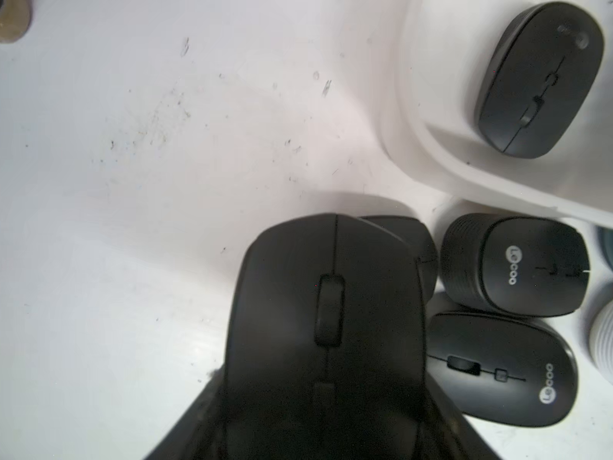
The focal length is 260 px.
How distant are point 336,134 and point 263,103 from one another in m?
0.053

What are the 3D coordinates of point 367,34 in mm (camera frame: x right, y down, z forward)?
(43, -127, 175)

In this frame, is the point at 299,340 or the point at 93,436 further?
the point at 93,436

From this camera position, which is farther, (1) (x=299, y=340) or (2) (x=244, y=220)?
(2) (x=244, y=220)

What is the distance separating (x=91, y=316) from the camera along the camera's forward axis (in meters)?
0.172

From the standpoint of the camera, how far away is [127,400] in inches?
6.73

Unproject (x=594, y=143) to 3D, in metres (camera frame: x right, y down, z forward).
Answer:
(0.180, -0.051, 0.152)

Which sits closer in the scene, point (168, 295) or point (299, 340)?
point (299, 340)

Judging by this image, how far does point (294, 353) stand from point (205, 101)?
6.63 inches

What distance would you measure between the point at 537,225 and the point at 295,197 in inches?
5.86

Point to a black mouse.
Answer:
[325,319]

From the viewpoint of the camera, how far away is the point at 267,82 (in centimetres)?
17.6

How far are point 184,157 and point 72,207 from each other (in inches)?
3.02

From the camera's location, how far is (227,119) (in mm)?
176

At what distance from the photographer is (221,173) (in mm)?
175

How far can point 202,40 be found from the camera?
0.177 m

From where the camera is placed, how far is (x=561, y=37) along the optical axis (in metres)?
0.144

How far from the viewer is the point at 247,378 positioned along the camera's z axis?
6.8cm
